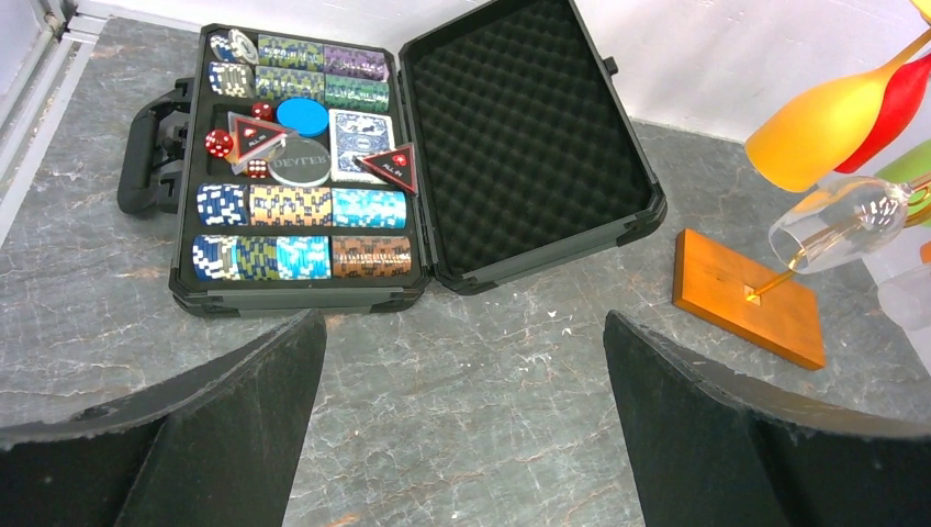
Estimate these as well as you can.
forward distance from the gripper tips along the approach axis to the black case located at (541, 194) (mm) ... 255
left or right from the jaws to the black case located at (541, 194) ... right
